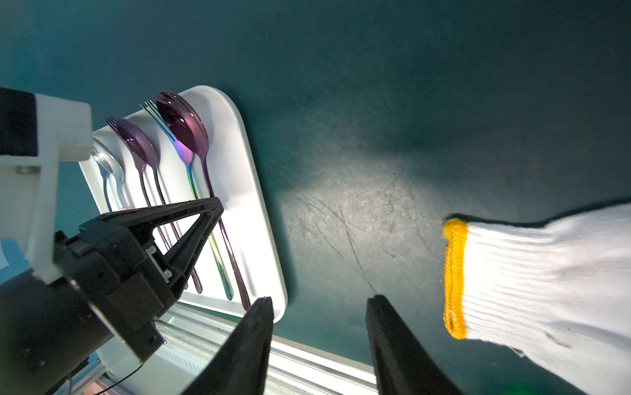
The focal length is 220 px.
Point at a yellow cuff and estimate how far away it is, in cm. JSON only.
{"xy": [454, 231], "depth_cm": 13.6}
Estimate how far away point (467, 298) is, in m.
0.14
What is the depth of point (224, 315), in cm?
28.3
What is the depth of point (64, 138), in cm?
11.7
